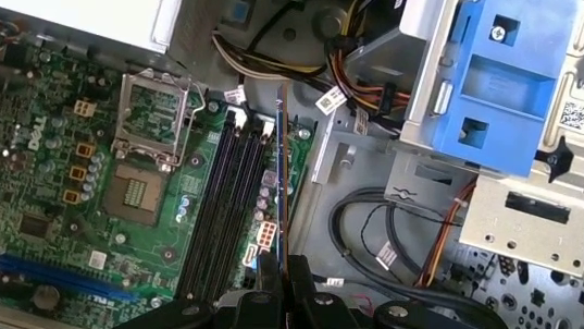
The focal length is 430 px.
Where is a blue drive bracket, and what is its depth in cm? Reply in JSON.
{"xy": [511, 33], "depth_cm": 17.5}
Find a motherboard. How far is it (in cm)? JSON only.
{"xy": [94, 207], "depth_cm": 32.7}
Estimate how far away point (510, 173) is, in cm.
17.5
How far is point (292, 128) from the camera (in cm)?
32.7
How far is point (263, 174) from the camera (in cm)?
32.1
